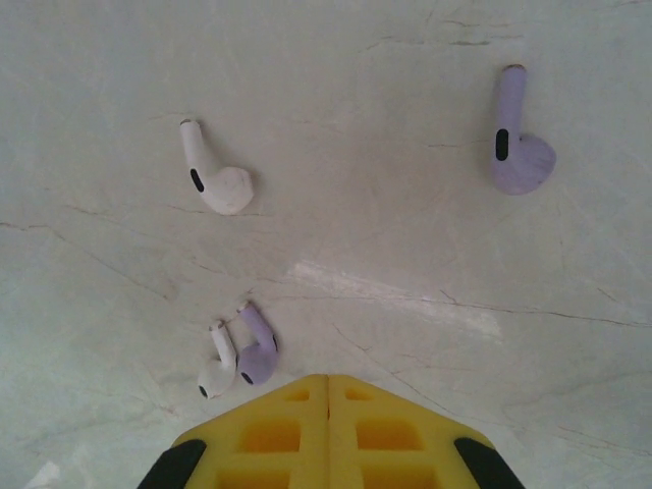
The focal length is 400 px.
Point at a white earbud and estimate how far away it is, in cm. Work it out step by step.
Pixel: (225, 188)
Endpoints: (183, 145), (244, 205)
Size in the image = √((244 - 183)² + (205 - 145)²) = 86 px
Physical size ≈ 2.7 cm
Distance = focal length × physical size / size in the image = 400 × 2.7 / 86 = 12.6 cm
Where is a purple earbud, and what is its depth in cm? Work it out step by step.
Pixel: (259, 359)
Endpoints: (258, 312), (258, 383)
Size in the image = 383 - 312 = 71 px
Physical size ≈ 2.9 cm
Distance = focal length × physical size / size in the image = 400 × 2.9 / 71 = 16.3 cm
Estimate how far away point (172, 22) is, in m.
0.121
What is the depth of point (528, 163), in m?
0.102
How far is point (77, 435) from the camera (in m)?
0.225
